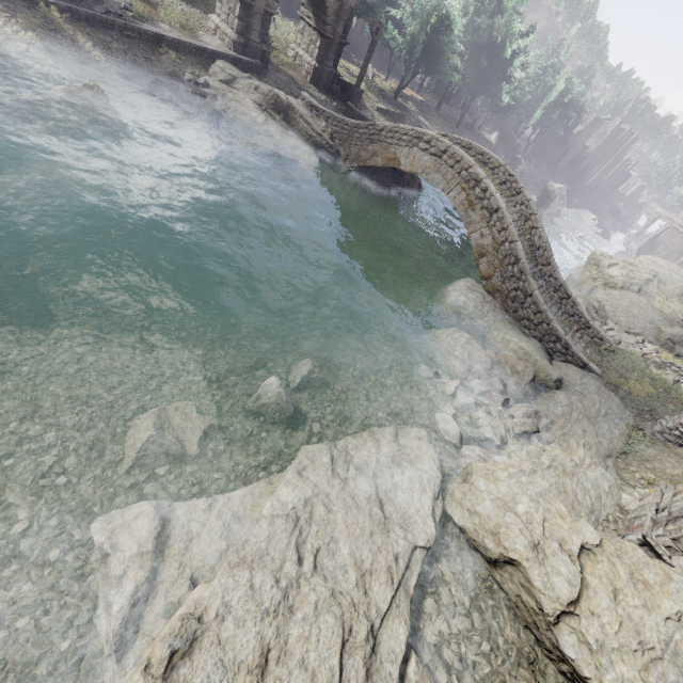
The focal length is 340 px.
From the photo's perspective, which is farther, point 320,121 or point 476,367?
point 320,121

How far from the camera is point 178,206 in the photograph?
12.6 metres

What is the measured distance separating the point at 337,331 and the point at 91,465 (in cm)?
737

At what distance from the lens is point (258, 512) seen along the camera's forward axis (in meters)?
5.95

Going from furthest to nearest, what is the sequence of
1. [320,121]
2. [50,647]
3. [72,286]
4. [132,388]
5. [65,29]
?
[320,121], [65,29], [72,286], [132,388], [50,647]

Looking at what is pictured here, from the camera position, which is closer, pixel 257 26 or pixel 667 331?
pixel 257 26

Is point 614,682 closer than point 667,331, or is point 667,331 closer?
point 614,682

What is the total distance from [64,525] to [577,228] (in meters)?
63.8

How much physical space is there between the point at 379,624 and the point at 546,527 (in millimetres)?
3443

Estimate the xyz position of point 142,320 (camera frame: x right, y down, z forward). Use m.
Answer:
(-5.10, -0.53, 8.75)

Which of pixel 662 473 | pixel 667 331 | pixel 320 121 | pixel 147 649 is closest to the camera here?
pixel 147 649

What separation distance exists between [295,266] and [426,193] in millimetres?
17824

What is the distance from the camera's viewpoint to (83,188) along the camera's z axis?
10680 millimetres

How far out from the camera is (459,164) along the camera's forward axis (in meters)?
14.6

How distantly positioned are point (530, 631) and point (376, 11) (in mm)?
40435

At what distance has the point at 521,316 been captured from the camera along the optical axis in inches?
580

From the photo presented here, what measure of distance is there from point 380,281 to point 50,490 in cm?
1239

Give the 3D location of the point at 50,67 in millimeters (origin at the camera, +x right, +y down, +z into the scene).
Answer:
(-10611, -9988, 12461)

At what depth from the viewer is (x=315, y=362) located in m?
9.45

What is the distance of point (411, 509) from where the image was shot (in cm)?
702

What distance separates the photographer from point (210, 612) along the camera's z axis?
456cm

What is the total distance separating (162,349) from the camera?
8453 mm

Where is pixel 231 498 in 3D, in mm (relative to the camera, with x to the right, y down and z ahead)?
(-2035, 2901, 6293)
